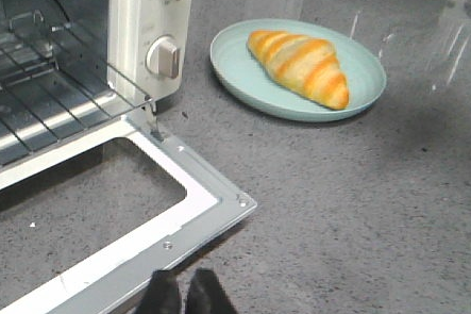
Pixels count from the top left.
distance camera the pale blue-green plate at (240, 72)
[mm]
Close to 602 mm.
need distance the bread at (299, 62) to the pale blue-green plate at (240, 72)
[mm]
Approximately 68 mm.
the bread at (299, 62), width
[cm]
I'd put it at 6.5 cm.
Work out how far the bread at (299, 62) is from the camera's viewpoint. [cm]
It's 57.2 cm away.
